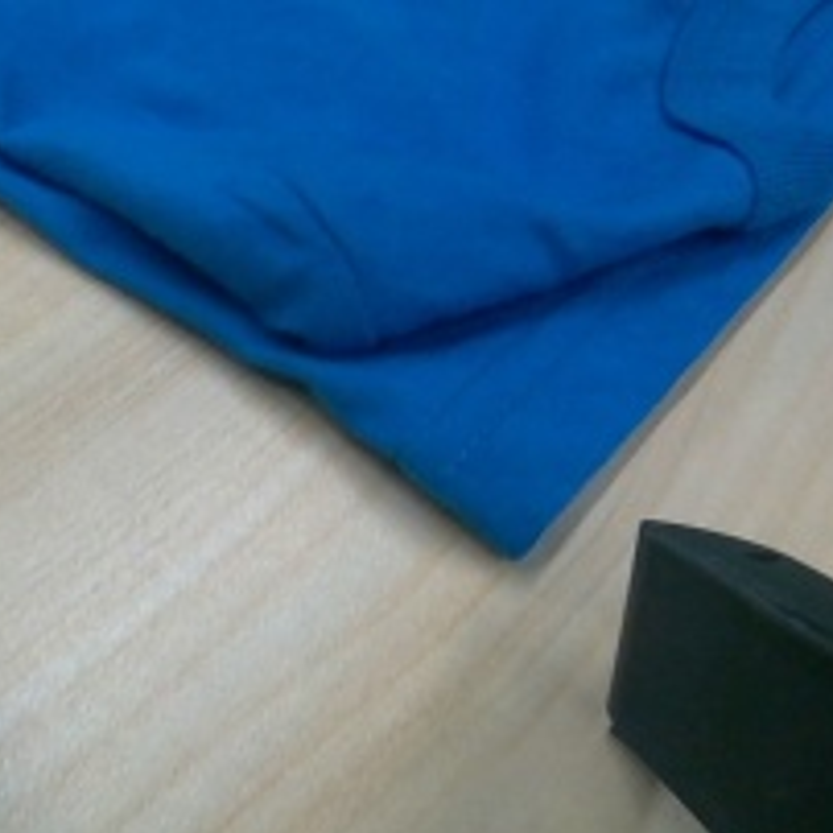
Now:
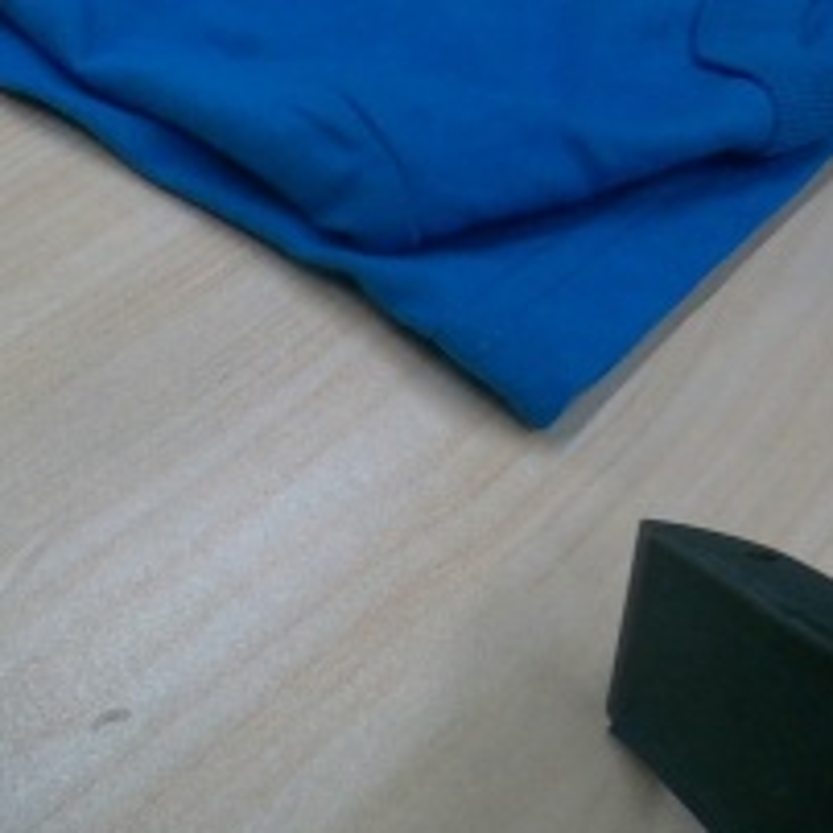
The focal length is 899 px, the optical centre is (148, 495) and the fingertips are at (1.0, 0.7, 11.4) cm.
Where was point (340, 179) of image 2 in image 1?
[287, 276]
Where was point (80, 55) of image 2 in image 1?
[1, 126]
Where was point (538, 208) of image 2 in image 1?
[503, 301]
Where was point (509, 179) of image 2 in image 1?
[471, 273]
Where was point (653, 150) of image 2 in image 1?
[627, 234]
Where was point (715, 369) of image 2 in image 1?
[697, 477]
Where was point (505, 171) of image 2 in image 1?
[466, 264]
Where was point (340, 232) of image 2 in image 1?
[289, 335]
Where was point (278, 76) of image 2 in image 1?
[216, 156]
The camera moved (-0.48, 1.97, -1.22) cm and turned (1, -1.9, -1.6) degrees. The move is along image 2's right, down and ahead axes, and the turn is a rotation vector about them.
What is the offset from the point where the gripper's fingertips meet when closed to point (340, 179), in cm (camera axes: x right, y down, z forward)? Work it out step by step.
Same point in image 1: (287, 276)
Lens distortion: small
With the camera's turn undone = (287, 276) rotated by (-1, 1.9, 1.6) degrees = (323, 296)
Disparity in y = 296 − 179 = 117 px
Pixels from centre = 296 − 495 = -199 px
Depth = (focal length × move down − pixels from centre × move ahead) / disparity = (899 × 1.97 − (-199) × (-1.22)) / 117 = (1771.03 − 242.78) / 117 = 1528.25 / 117 = 13.1 cm
Right of the camera = (x − centre x) × depth / focal length = (340 − 148) × 13.1 / 899 = 2.8 cm
Down from the camera = (y − centre y) × depth / focal length = (179 − 495) × 13.1 / 899 = -4.6 cm
Offset = (right, down, depth) − fingertips = (2.8, -4.6, 13.1) − (1.0, 0.7, 11.4) = (1.8, -5.3, 1.7) cm
Between the fingers? no
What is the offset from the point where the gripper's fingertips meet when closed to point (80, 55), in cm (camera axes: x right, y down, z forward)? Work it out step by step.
Same point in image 1: (1, 126)
Lens distortion: small
With the camera's turn undone = (1, 126) rotated by (-1, 1.9, 1.6) degrees = (42, 142)
Disparity in y = 142 − 55 = 87 px
Pixels from centre = 142 − 495 = -353 px
Depth = (focal length × move down − pixels from centre × move ahead) / disparity = (899 × 1.97 − (-353) × (-1.22)) / 87 = (1771.03 − 430.66) / 87 = 1340.37 / 87 = 15.4 cm
Right of the camera = (x − centre x) × depth / focal length = (80 − 148) × 15.4 / 899 = -1.2 cm
Down from the camera = (y − centre y) × depth / focal length = (55 − 495) × 15.4 / 899 = -7.5 cm
Offset = (right, down, depth) − fingertips = (-1.2, -7.5, 15.4) − (1.0, 0.7, 11.4) = (-2.2, -8.2, 4.0) cm
Between the fingers? no
